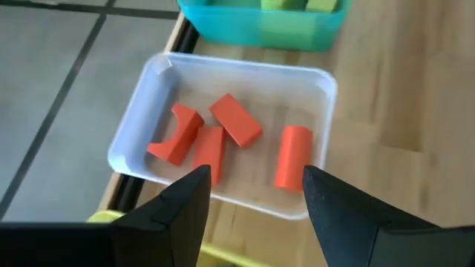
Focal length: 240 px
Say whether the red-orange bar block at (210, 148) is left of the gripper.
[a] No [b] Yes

b

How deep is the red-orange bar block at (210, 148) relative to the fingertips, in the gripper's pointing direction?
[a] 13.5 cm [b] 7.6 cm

a

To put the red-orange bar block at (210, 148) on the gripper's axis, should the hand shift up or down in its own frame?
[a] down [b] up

a

